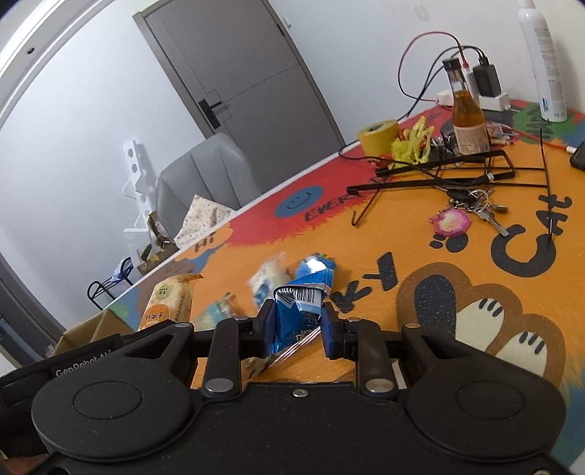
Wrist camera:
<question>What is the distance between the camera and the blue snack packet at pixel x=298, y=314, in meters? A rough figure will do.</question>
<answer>Depth: 0.13 m.</answer>
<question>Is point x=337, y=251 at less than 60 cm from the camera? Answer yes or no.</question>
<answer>Yes</answer>
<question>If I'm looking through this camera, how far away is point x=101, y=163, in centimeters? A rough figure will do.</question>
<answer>Approximately 164 cm.</answer>
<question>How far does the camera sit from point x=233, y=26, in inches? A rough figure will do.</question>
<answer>57 in, roughly.</answer>
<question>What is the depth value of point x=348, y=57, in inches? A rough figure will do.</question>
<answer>Point x=348, y=57 sits about 44 in away.</answer>
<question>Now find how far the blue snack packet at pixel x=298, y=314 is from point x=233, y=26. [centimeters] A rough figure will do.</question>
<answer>Around 211 cm, point to point.</answer>
